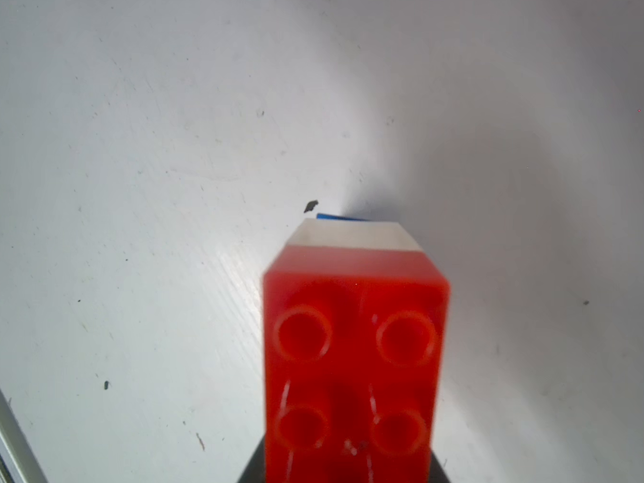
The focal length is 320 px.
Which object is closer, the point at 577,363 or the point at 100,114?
the point at 577,363

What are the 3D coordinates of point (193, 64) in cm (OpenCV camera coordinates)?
(-6.7, -8.6, 17.6)

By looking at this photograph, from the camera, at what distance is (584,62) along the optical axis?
0.130m

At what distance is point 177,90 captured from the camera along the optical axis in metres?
0.179

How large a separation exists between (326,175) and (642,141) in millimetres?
132

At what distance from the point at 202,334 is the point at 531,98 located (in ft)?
0.630

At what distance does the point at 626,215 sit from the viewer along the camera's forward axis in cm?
12.7

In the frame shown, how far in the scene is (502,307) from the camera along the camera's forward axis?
5.47 inches

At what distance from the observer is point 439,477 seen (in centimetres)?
6.8

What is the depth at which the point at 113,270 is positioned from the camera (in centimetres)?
19.2

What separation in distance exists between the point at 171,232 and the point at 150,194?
0.077 feet

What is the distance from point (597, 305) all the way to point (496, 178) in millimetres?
66

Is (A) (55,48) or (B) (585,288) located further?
(A) (55,48)

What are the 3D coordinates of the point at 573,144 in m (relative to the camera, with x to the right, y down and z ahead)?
(0.106, -0.038, 0.132)

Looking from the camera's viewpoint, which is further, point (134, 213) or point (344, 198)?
point (134, 213)

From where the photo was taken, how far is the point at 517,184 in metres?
0.137

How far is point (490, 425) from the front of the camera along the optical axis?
0.463 ft

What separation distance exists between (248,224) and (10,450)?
221mm

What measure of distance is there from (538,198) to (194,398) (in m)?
0.198

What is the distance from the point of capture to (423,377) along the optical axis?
56 millimetres

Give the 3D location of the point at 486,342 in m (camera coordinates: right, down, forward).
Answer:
(0.075, 0.043, 0.141)
